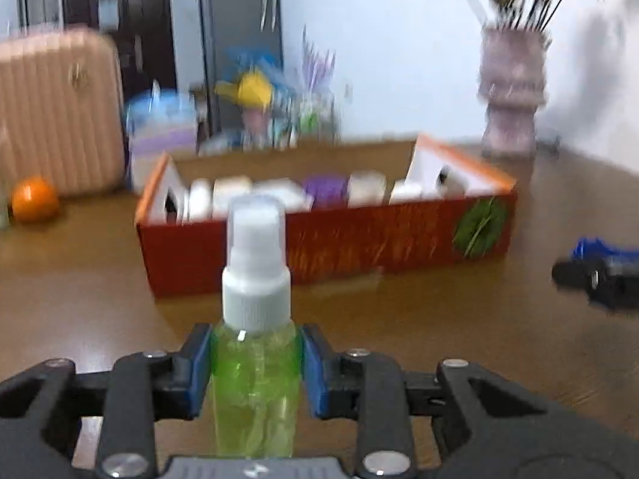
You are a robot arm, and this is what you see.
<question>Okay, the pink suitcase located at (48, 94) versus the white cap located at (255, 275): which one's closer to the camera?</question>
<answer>The white cap</answer>
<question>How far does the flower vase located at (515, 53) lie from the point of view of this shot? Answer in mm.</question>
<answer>650mm</answer>
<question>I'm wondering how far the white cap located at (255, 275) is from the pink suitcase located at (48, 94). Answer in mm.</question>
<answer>548mm</answer>
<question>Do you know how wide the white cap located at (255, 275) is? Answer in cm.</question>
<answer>1.7cm</answer>
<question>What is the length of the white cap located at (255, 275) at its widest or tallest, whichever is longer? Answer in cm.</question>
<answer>4.0cm</answer>
